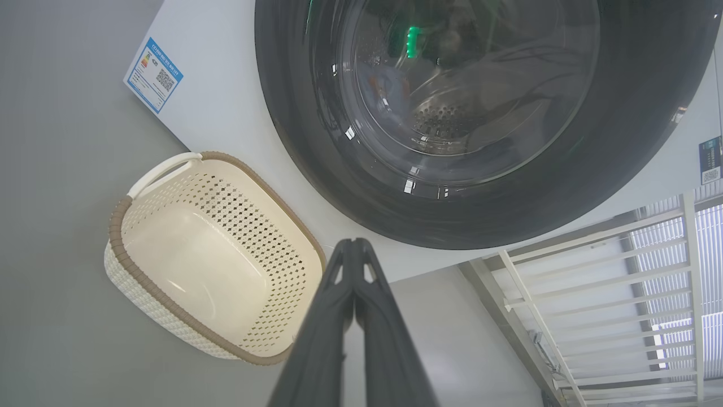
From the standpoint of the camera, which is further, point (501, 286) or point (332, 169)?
point (501, 286)

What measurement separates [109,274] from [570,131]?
581mm

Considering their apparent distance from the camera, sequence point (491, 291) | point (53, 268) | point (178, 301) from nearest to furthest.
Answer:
point (53, 268)
point (178, 301)
point (491, 291)

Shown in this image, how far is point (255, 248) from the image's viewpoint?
0.51 m

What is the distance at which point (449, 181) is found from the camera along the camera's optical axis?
15.19 inches

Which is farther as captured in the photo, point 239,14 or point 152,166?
point 152,166

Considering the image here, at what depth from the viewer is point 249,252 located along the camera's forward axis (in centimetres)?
51.6

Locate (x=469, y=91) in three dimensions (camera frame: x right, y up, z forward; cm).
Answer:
(13.6, 13.2, 34.1)

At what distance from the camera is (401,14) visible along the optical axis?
12.66 inches

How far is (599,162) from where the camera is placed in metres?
0.31

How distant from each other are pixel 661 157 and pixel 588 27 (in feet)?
0.63

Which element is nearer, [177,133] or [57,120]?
[57,120]

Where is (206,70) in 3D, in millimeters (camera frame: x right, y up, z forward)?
(-223, 183, 390)

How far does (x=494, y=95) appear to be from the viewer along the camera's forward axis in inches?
13.04

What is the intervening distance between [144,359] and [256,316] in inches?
6.53

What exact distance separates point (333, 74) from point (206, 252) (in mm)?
358

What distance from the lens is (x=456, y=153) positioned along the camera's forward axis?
1.258 feet

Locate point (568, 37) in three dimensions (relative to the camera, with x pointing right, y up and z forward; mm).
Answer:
(213, 164, 272)

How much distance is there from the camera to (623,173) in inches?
11.79

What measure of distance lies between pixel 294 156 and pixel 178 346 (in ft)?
1.02

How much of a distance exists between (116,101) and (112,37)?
0.456 feet

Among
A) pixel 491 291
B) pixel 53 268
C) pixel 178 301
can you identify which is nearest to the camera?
pixel 53 268

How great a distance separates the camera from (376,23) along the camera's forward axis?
33.2 cm
